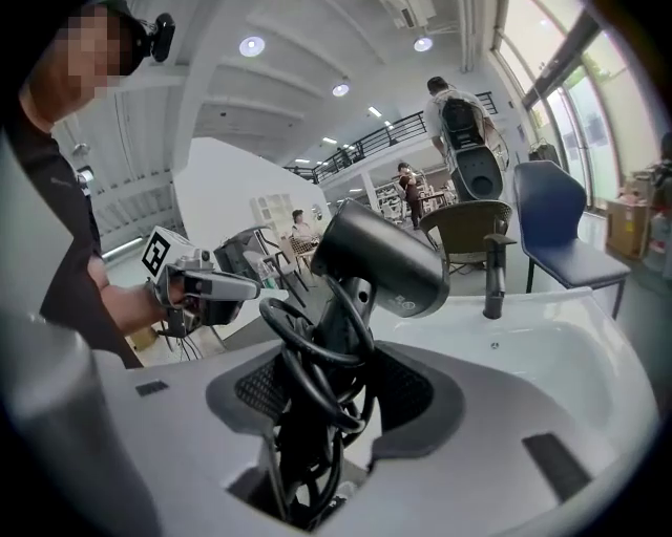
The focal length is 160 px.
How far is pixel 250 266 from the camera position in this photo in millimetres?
1699

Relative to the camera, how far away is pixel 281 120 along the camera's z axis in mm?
4183

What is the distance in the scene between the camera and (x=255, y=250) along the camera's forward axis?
1.924 m

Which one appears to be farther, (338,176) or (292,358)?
(338,176)

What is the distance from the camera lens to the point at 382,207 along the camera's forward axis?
5588mm

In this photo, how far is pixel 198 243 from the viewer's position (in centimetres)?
188.2

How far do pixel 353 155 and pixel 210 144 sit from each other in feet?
16.221

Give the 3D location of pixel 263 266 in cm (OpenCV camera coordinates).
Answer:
(-38.7, 1.7, 78.2)

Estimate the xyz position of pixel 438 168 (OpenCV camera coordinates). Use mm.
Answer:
(3933, -3721, 5014)

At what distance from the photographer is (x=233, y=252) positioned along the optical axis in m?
1.871

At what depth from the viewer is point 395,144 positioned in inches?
180.79

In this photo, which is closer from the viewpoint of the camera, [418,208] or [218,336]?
[218,336]

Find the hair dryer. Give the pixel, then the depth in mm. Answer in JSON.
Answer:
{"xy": [384, 261], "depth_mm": 118}

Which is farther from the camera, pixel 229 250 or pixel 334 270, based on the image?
pixel 229 250

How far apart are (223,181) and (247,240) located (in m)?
1.632

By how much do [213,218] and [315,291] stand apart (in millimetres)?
2076

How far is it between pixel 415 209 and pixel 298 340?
393.6cm

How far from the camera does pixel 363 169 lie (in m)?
5.279

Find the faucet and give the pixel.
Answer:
(492,275)
